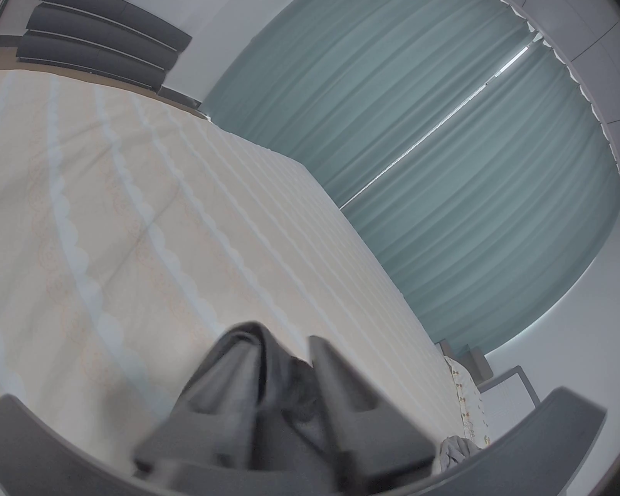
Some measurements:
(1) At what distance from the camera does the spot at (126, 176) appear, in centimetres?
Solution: 14.9 cm
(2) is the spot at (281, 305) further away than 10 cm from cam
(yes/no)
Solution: yes
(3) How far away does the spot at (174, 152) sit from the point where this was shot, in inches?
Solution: 9.4 in
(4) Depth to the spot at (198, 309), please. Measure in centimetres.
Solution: 15.1 cm
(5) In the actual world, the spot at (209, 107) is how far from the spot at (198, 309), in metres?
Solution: 2.077 m
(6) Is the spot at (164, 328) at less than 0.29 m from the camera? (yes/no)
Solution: yes
